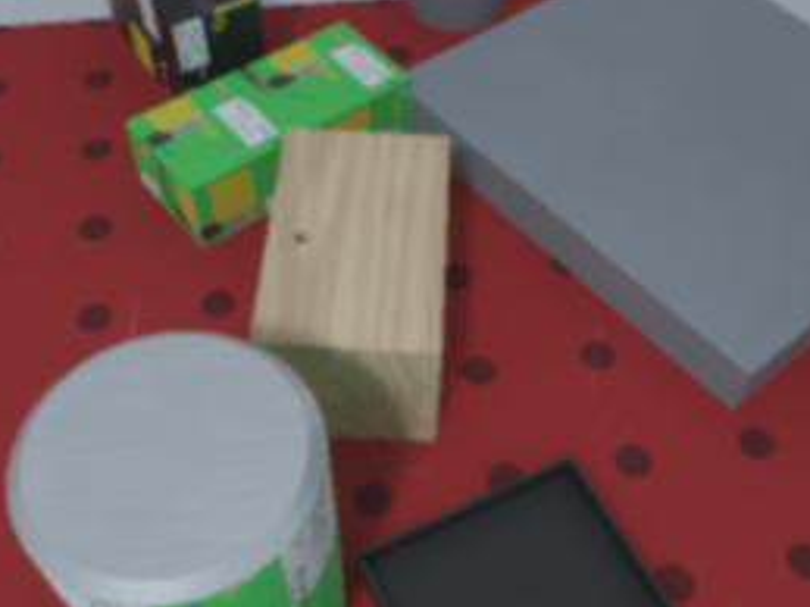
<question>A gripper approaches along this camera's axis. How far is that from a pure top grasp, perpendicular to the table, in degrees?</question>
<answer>Roughly 39 degrees.</answer>
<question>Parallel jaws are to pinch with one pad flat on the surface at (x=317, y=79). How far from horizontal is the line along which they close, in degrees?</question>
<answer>Roughly 90 degrees.</answer>
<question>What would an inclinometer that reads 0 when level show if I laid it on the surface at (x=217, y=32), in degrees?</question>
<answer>Roughly 90 degrees.</answer>
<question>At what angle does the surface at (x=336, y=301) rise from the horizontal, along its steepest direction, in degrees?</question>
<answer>Roughly 0 degrees.</answer>
